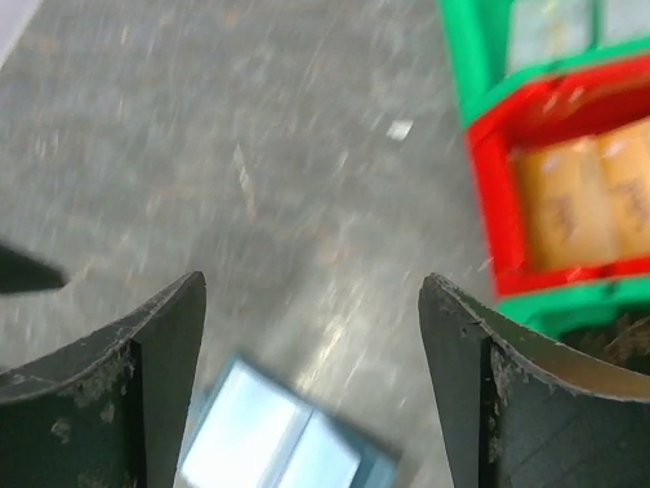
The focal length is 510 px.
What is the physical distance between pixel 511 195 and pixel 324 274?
152 mm

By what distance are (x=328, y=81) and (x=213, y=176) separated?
0.130m

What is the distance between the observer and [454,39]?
1.184ft

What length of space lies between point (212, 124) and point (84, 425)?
416 millimetres

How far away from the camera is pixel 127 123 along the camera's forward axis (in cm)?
49.3

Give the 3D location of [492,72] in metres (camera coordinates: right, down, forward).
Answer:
(0.116, -0.119, 0.348)

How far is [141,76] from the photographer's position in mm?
498

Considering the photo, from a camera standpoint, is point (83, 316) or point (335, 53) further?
point (83, 316)

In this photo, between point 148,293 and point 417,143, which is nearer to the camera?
point 417,143

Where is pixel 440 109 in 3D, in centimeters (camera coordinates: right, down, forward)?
(9.0, -10.5, 39.2)

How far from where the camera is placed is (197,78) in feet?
1.558

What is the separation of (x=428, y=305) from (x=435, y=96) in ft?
0.965

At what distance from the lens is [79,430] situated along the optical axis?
0.071 meters

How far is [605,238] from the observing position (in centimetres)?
32.7

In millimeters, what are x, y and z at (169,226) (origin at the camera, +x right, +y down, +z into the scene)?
(-140, -16, 454)

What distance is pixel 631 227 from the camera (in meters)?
0.320

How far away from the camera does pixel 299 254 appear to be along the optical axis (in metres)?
0.408

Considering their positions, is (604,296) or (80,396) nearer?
(80,396)

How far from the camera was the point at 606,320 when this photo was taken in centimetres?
32.1

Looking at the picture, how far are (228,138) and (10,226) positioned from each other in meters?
0.262

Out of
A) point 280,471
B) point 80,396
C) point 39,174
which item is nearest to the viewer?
point 80,396

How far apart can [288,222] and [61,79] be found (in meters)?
0.326

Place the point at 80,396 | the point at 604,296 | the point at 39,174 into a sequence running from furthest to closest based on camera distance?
the point at 39,174, the point at 604,296, the point at 80,396
